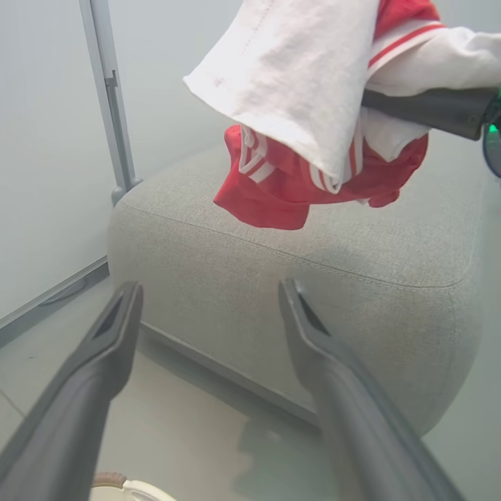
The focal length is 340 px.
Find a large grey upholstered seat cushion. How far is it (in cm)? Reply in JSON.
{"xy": [381, 261], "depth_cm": 34.9}
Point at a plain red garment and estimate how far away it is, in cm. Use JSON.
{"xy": [273, 185], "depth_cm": 21.6}
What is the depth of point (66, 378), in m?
0.07
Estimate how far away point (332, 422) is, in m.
0.06
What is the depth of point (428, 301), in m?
0.32
